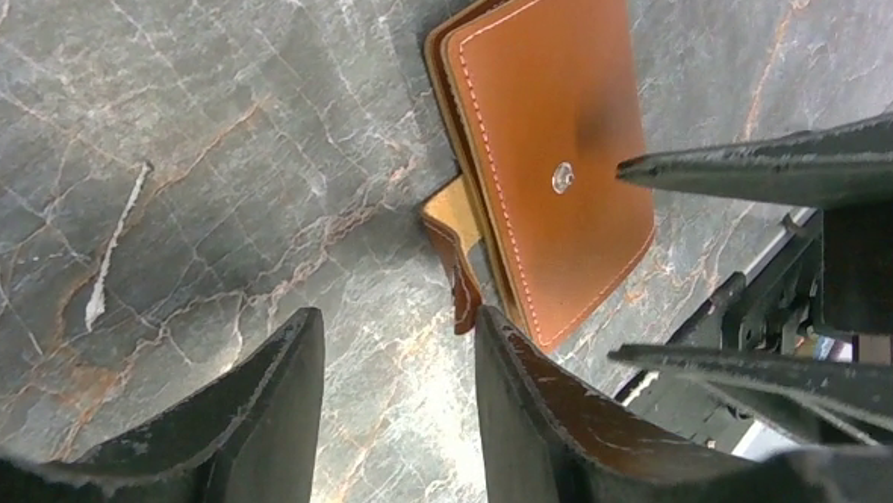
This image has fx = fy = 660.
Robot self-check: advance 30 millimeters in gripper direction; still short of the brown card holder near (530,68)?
Yes

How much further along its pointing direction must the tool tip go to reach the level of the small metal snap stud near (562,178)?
52 millimeters

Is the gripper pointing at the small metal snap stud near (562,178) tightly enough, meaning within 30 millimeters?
No

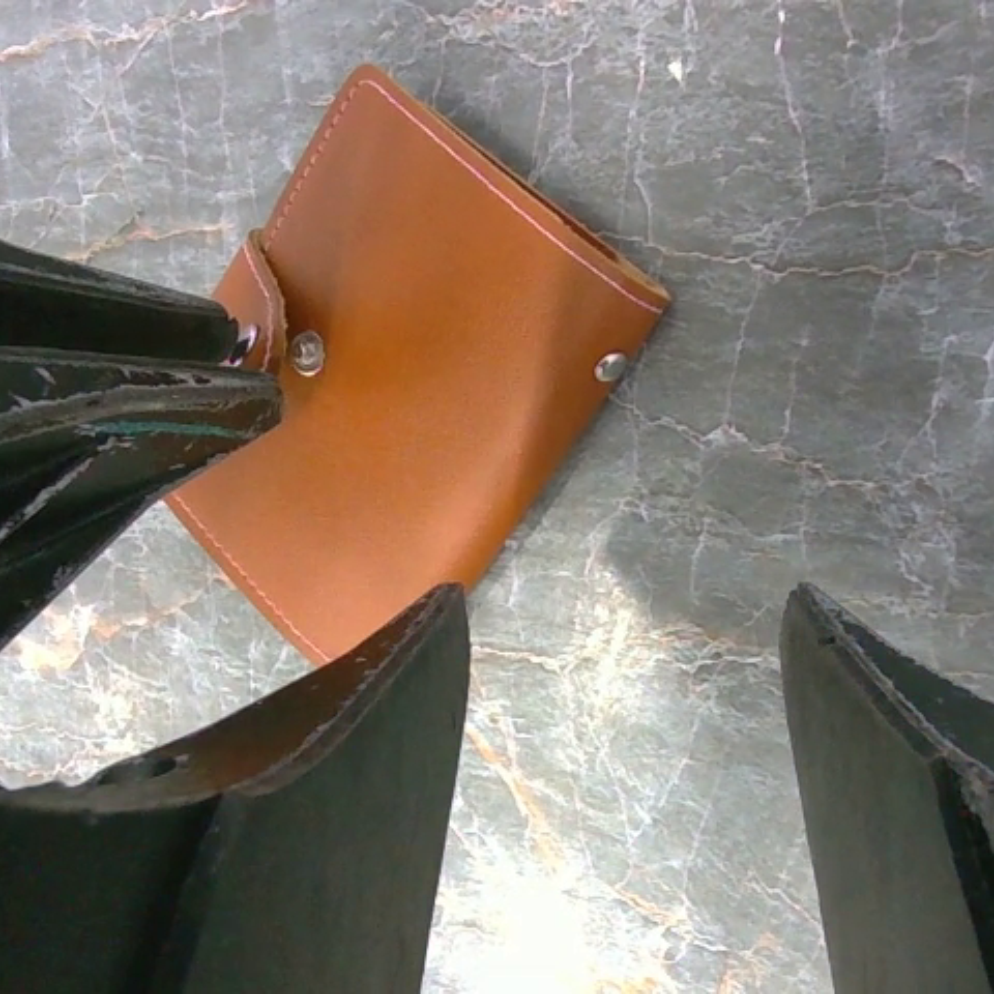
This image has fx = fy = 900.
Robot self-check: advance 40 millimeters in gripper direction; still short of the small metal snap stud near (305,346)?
Yes

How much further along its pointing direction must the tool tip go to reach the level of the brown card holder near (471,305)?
53 millimeters

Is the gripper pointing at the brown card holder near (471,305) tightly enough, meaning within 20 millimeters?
No

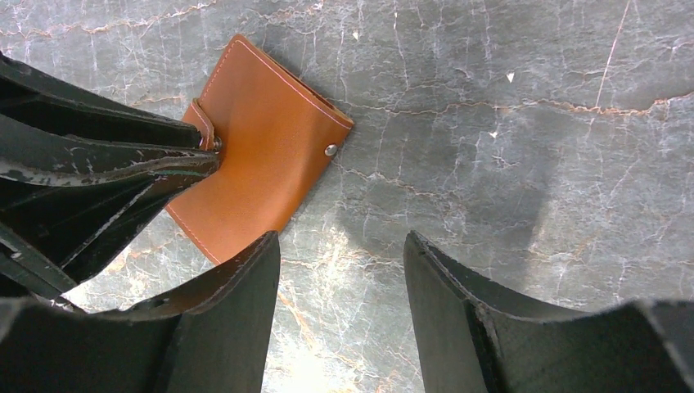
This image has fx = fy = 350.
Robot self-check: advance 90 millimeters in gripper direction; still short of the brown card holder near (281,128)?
No

